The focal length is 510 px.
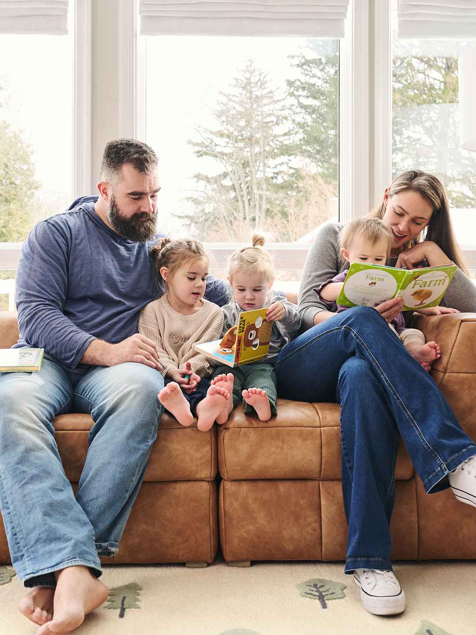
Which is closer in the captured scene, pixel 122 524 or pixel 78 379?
pixel 122 524

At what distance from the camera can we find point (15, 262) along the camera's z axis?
8.86ft

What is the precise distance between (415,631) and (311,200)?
216 centimetres

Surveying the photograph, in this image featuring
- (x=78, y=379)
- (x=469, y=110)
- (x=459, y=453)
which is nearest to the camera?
(x=459, y=453)

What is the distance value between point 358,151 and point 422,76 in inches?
21.6

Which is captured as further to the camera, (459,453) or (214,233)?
(214,233)

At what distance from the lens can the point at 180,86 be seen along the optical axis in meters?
2.78

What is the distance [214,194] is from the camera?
279 cm

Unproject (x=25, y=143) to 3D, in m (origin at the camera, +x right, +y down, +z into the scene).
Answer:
(-1.14, -0.93, 2.75)

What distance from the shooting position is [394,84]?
9.17 ft

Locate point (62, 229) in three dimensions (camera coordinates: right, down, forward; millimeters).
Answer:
(-602, -300, 1762)

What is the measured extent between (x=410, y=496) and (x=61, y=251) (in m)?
1.33

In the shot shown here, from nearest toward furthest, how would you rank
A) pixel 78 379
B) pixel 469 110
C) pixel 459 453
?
pixel 459 453, pixel 78 379, pixel 469 110

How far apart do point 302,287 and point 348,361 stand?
23.1 inches

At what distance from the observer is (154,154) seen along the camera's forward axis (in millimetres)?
1897

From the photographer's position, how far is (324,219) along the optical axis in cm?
283

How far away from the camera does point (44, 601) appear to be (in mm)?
1094

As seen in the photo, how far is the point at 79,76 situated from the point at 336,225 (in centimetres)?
163

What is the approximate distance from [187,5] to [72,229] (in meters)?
1.59

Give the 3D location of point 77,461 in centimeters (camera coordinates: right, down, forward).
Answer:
(-44, 39, 139)

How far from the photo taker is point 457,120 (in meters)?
2.79

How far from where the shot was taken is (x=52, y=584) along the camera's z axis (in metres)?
1.10

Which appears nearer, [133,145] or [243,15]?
[133,145]
